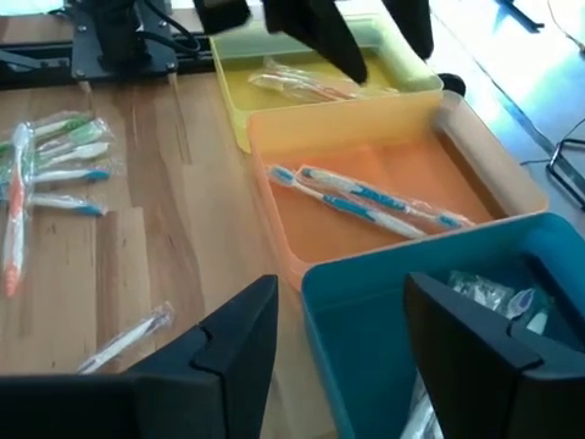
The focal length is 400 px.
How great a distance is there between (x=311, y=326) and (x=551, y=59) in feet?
9.059

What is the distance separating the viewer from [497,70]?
2191mm

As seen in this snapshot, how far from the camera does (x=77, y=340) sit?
1.030ft

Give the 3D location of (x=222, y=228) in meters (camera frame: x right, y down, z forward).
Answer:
(-0.068, 0.009, 0.390)

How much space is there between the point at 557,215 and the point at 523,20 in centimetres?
296.6

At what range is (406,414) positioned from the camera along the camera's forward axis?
0.290 m

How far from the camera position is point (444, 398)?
0.262 ft

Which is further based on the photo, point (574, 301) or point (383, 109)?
point (383, 109)

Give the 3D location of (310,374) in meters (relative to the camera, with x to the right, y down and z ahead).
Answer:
(0.014, 0.122, 0.308)

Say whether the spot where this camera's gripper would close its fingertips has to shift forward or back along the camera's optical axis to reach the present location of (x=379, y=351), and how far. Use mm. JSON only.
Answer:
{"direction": "forward", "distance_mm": 212}

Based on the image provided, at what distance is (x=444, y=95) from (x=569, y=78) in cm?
232.6

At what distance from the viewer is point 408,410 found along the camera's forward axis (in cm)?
29.2

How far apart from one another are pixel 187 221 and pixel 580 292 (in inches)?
14.61

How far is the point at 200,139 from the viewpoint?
464 mm

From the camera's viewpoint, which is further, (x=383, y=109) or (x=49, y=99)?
(x=49, y=99)

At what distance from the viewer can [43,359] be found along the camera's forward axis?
0.304 m

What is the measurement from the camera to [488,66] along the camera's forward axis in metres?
2.203

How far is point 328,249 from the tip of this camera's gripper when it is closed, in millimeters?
275

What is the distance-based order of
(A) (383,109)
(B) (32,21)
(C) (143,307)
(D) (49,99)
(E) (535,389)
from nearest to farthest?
1. (E) (535,389)
2. (C) (143,307)
3. (A) (383,109)
4. (D) (49,99)
5. (B) (32,21)

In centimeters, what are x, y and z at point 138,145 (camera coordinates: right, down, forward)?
(-17.3, -8.3, 45.1)

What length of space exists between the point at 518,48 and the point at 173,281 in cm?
274.7

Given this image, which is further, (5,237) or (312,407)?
(5,237)

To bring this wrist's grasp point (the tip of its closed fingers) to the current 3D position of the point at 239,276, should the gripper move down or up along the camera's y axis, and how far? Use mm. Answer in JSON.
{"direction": "down", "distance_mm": 33}

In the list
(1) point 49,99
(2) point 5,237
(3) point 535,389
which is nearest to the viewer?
(3) point 535,389

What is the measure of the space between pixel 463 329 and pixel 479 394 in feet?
0.036

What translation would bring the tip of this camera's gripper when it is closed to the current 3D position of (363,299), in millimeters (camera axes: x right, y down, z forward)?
(48, 52, 240)

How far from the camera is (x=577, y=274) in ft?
1.121
